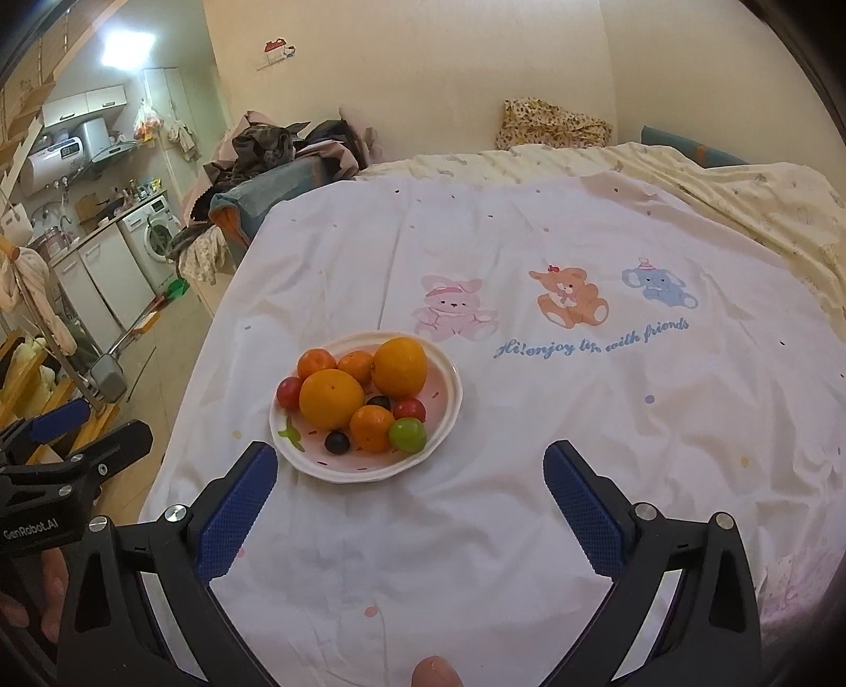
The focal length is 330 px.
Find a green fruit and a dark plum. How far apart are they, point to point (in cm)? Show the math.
Green fruit: at (407, 435), depth ≈ 26.5 cm
Dark plum: at (337, 442), depth ≈ 29.6 cm
Gap in the image plane ≈ 6.9 cm
Depth gap = 29.6 − 26.5 = 3.1 cm
Distance = √(gap in the image plane² + depth gap²) = √(6.9² + 3.1²) = 7.6 cm
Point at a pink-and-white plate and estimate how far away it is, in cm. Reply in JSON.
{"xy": [450, 389], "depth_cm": 32.0}
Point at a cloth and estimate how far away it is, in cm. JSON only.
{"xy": [582, 423], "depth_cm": 26.6}
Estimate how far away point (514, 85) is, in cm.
116.0
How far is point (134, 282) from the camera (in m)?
1.83
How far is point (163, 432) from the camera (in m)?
1.03
